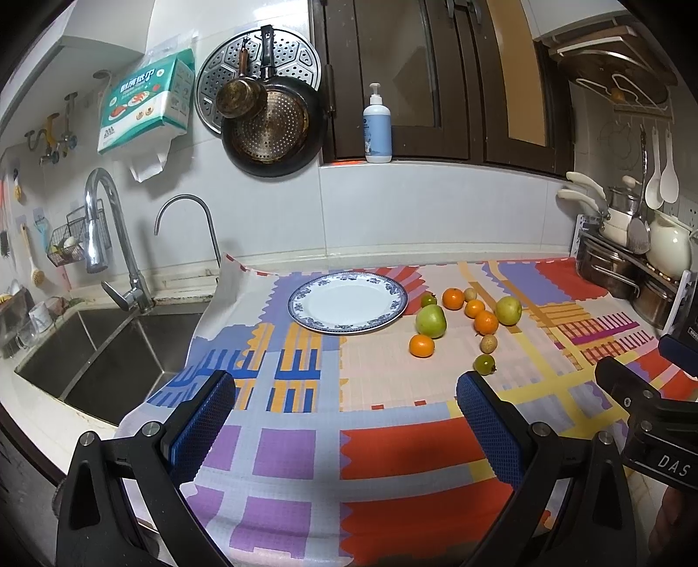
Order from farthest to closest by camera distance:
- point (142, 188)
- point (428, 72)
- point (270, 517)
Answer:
1. point (142, 188)
2. point (428, 72)
3. point (270, 517)

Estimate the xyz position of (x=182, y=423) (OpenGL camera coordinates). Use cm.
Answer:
(-5.2, -4.1, -6.7)

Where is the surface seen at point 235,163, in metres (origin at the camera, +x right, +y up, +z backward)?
(-0.236, 0.284, -0.489)

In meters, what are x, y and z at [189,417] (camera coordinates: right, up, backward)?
(-0.052, -0.040, -0.071)

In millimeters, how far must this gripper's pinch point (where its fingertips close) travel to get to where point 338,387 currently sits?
204

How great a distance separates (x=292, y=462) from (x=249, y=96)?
55.4 centimetres

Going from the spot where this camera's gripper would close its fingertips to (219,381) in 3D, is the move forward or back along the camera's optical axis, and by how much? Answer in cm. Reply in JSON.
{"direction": "back", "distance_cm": 3.6}

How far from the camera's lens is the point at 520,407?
25.3 cm

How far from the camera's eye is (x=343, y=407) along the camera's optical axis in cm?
29.0

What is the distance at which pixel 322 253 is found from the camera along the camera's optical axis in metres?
0.61

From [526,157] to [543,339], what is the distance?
515 millimetres

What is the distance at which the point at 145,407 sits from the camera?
11.34 inches

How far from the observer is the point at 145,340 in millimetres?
477

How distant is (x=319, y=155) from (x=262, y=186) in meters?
0.14

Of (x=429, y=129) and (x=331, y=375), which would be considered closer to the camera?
(x=331, y=375)

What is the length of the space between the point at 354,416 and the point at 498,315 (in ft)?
0.96

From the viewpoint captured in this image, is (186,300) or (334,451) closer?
(334,451)

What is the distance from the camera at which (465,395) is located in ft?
0.33

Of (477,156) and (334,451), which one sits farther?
(477,156)

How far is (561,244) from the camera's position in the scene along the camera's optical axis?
587mm

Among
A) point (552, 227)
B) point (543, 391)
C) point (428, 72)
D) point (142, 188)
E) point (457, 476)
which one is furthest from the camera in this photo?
point (552, 227)

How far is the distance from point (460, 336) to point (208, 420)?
0.38 m

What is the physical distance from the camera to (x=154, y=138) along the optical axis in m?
0.38

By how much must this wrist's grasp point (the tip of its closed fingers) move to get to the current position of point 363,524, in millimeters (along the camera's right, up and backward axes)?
(15, -159, -36)

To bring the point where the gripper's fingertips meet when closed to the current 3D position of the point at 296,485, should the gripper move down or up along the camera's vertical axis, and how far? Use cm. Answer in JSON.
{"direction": "down", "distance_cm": 14.3}

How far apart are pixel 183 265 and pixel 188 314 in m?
0.16

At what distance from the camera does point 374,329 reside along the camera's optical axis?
42.0 centimetres
